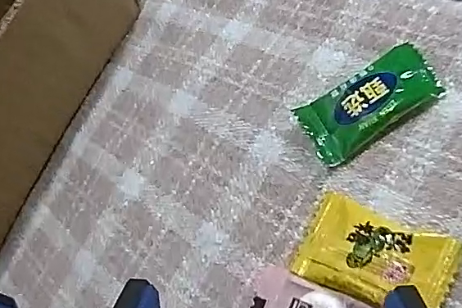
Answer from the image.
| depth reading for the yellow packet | 5 inches |
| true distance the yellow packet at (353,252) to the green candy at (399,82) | 2 inches |
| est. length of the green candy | 2 inches |
